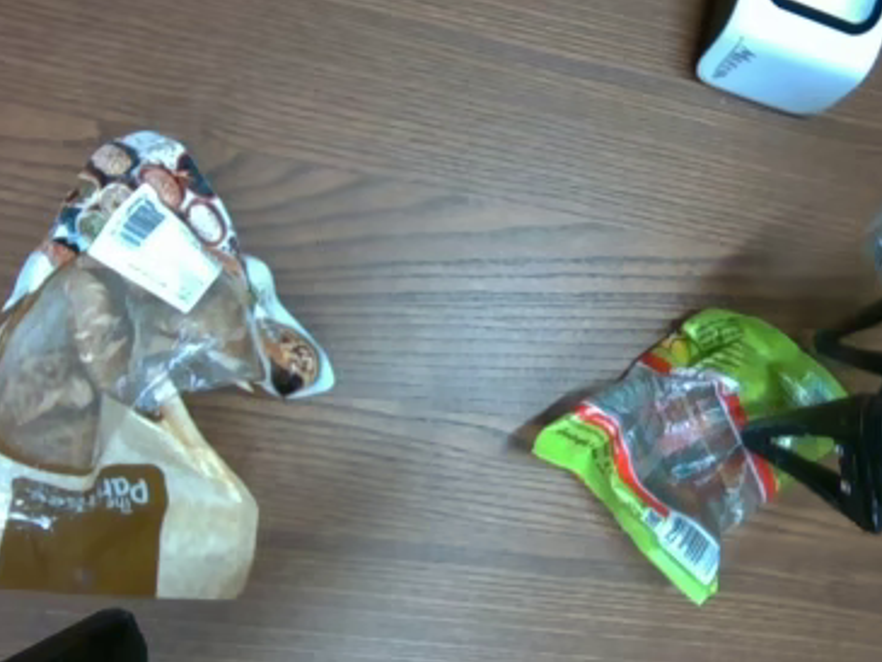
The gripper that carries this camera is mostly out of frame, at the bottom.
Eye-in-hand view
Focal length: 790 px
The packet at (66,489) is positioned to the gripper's left.
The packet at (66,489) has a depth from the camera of 14 inches.
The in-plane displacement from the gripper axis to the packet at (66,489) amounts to 8 inches to the left and 5 inches down.
